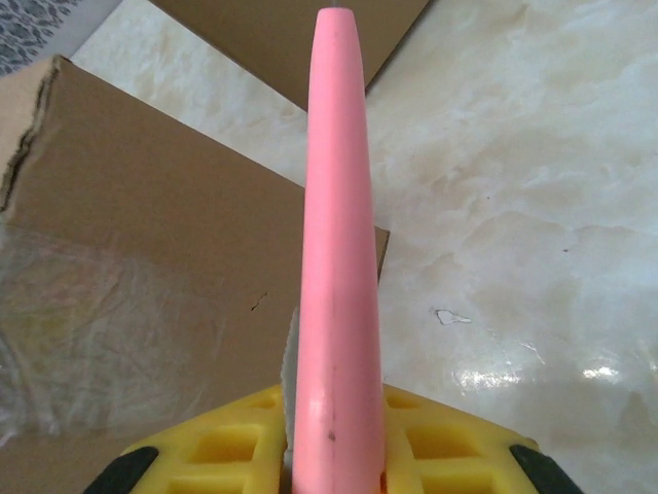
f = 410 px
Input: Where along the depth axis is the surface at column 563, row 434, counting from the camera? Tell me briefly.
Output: Around 15 centimetres.
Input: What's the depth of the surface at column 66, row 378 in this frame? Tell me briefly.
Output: 11 centimetres or so.
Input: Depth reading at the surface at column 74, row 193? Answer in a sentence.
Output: The camera is 10 centimetres from the surface at column 74, row 193.
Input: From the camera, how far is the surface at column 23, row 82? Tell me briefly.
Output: About 10 centimetres from the camera.
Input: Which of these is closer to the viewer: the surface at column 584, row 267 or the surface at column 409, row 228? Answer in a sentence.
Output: The surface at column 584, row 267 is closer to the camera.
